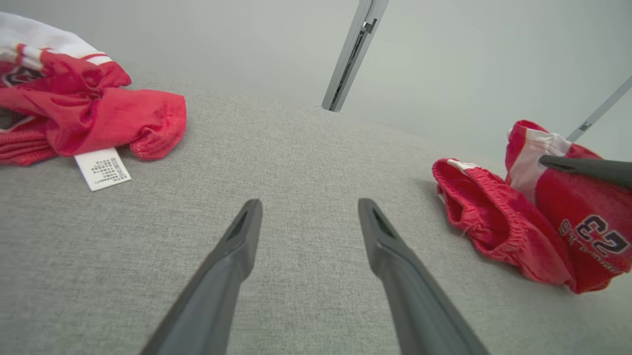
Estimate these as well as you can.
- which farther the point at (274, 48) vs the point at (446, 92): the point at (446, 92)
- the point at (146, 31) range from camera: 58.4cm
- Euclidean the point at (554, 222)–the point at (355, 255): 21.6cm
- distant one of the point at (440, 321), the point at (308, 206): the point at (308, 206)
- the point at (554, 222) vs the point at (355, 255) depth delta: 4.0cm
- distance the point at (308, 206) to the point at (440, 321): 16.6cm
